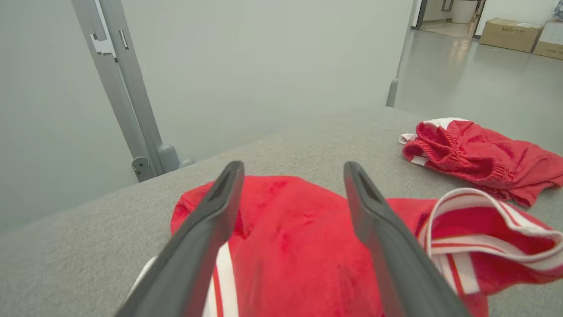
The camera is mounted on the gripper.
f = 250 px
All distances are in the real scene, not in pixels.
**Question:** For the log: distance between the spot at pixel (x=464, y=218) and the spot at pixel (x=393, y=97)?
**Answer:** 1075 millimeters

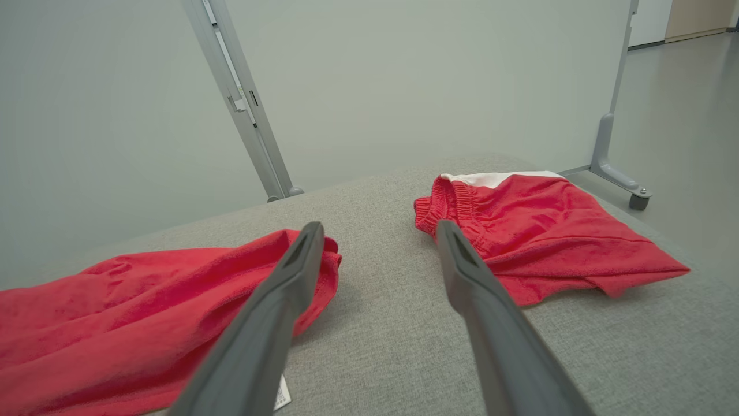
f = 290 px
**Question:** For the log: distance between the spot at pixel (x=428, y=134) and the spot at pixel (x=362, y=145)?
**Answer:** 182 millimeters

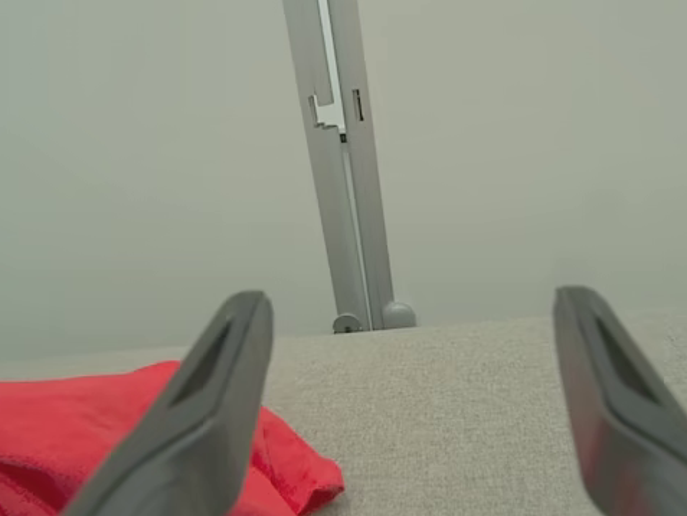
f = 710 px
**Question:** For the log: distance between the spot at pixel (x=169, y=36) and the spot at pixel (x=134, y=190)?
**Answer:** 182 millimeters

